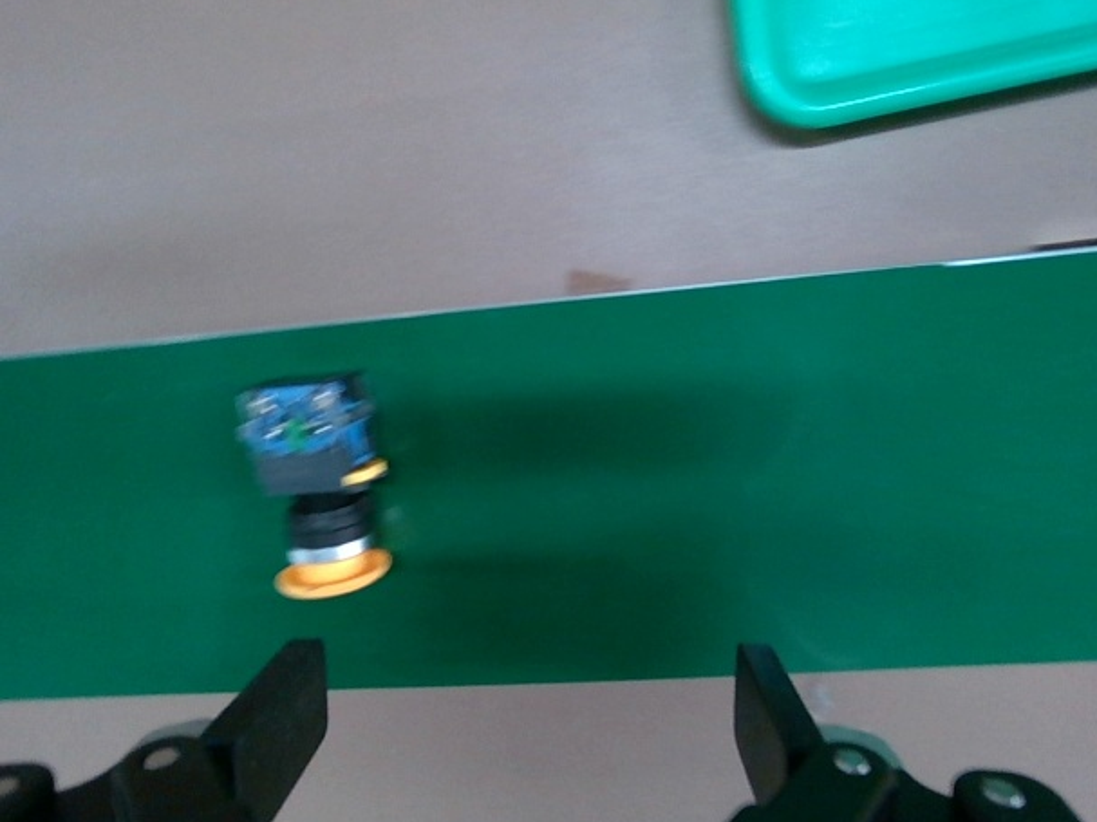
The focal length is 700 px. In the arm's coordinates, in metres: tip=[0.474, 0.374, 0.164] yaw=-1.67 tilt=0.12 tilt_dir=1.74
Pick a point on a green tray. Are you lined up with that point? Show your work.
Green tray: at (938, 44)
Spot straight below the gripper: (581, 529)
Gap right in the image: about 0.142 m
Gap up in the image: about 0.186 m
Image right, in the arm's axes = (cos(yaw), sin(yaw)) = (cos(-1.67), sin(-1.67)) = (-0.099, -0.995)
Image up, in the arm's axes = (-sin(yaw), cos(yaw)) = (0.995, -0.099)
Move = gap right * image right + gap up * image up = 0.142 * (-0.099, -0.995) + 0.186 * (0.995, -0.099) = (0.171, -0.160) m
New position = tip + move = (0.474, 0.374) + (0.171, -0.160) = (0.645, 0.214) m
Length of the move = sqrt(0.171^2 + (-0.160)^2) = 0.234 m
Lined up (within 0.02 m)? 0.234 >= 0.02, so no
